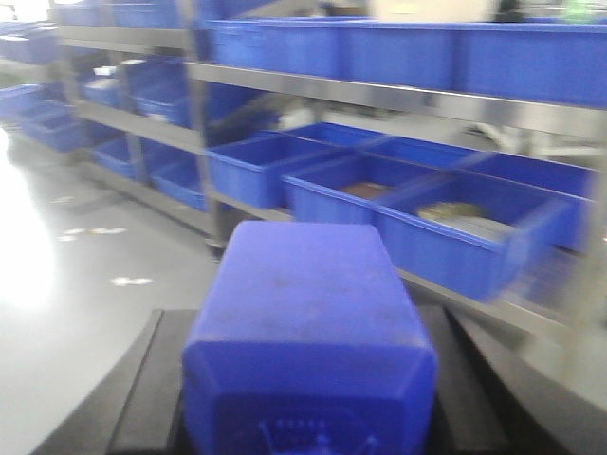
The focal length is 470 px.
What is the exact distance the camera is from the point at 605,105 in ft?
3.283

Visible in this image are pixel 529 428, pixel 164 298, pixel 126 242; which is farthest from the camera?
pixel 126 242

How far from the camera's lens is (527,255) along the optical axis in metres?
1.288

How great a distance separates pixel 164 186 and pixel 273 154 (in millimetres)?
673

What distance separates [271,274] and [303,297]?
0.011m

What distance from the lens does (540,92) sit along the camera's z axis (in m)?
1.070

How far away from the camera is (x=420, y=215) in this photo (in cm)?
143.7

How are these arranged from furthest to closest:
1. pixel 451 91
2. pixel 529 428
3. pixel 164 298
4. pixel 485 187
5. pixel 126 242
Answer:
pixel 126 242 → pixel 164 298 → pixel 485 187 → pixel 451 91 → pixel 529 428

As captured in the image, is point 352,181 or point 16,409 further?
point 352,181

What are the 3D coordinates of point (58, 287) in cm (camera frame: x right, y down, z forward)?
(-102.7, 32.6, 198.8)

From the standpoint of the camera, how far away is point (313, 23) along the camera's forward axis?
132.7 cm

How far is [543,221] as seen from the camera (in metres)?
1.280

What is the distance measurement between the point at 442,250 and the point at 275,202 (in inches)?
28.39

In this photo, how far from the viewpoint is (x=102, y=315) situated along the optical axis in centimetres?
179.5

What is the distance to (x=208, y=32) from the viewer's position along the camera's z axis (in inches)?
74.97

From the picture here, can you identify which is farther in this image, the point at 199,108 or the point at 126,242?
the point at 126,242

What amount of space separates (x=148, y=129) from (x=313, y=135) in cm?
81.4

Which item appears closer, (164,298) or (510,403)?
(510,403)

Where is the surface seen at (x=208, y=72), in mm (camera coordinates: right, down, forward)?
(-365, -534, 1819)

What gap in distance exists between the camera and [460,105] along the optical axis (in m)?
1.145

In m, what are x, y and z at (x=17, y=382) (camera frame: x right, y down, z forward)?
(-0.900, 0.545, 1.492)

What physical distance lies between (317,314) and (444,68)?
1.229 metres

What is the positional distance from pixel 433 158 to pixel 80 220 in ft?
6.250
